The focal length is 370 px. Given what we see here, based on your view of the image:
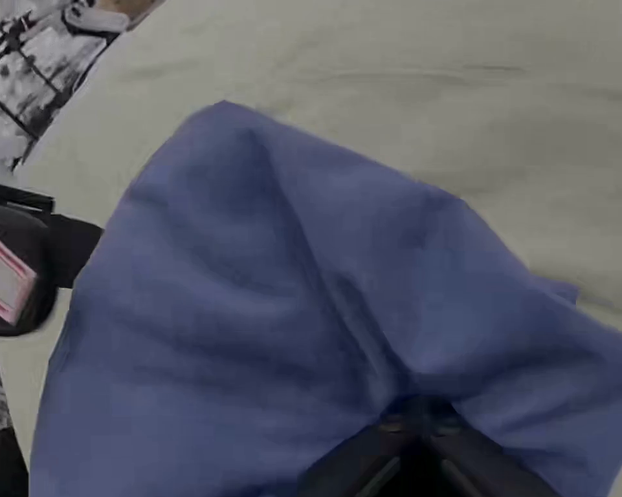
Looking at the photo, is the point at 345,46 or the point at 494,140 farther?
the point at 345,46

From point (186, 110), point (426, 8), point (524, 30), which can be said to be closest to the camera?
point (524, 30)

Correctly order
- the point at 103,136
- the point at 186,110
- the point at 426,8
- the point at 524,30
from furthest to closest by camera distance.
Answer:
the point at 103,136
the point at 186,110
the point at 426,8
the point at 524,30

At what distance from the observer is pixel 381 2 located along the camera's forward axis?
28.5cm

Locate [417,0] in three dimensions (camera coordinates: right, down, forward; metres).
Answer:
(0.077, -0.214, 0.262)

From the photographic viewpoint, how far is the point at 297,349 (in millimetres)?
113

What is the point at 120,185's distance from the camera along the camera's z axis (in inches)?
13.40

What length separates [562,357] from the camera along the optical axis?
3.03 inches

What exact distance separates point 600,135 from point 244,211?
16.2 cm

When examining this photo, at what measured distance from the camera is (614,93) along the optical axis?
0.442 feet

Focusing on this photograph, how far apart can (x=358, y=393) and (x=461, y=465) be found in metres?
0.041

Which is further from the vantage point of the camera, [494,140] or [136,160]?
[136,160]

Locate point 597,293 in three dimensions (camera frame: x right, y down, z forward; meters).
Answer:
(0.102, 0.017, 0.104)

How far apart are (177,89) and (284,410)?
15.49 inches

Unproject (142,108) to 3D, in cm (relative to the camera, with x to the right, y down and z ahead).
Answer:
(-22.4, -17.1, 42.9)

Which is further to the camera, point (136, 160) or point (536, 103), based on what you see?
point (136, 160)

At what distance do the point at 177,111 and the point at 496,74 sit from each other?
0.999 feet

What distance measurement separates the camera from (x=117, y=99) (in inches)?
20.94

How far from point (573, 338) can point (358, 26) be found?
0.963ft

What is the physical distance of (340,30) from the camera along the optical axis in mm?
287

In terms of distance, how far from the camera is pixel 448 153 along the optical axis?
6.57 inches

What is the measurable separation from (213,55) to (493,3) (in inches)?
12.23

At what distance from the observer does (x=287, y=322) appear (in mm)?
115
